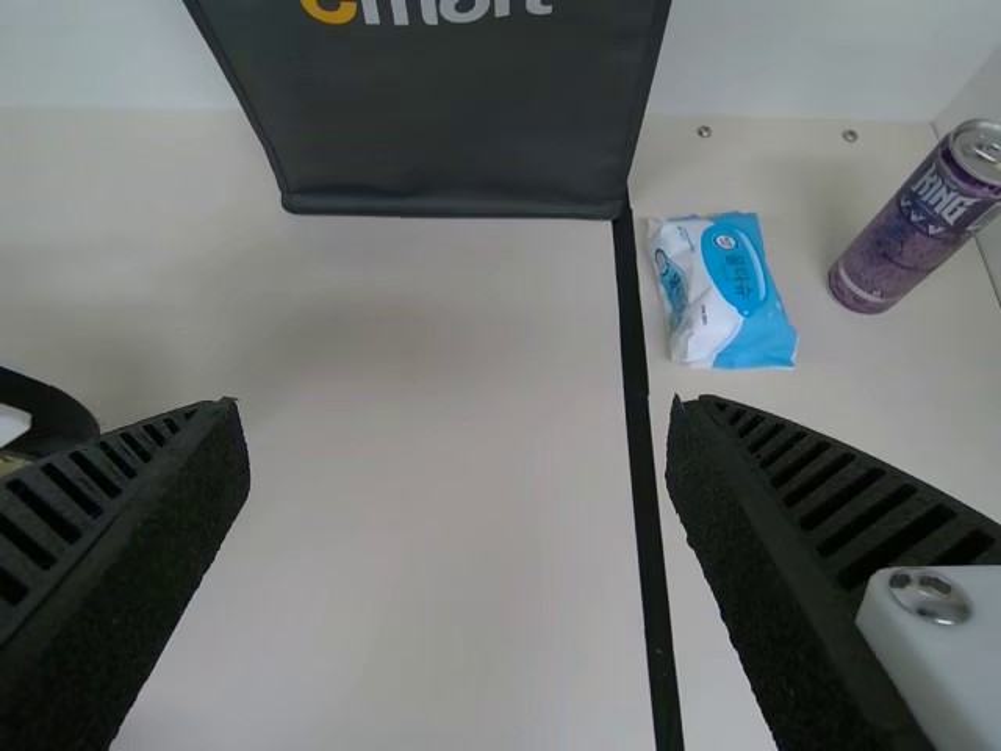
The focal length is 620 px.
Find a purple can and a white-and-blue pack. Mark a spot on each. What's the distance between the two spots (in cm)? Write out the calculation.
Purple can: at (915, 229), depth ≈ 41.4 cm
White-and-blue pack: at (723, 290), depth ≈ 44.5 cm
Gap across the image ≈ 12.7 cm
Depth gap = 44.5 - 41.4 = 3.1 cm
Distance = √(gap across the image² + depth gap²) = √(12.7² + 3.1²) = 13.1 cm
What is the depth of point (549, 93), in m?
0.430
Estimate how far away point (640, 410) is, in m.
0.464
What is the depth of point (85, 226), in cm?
53.2
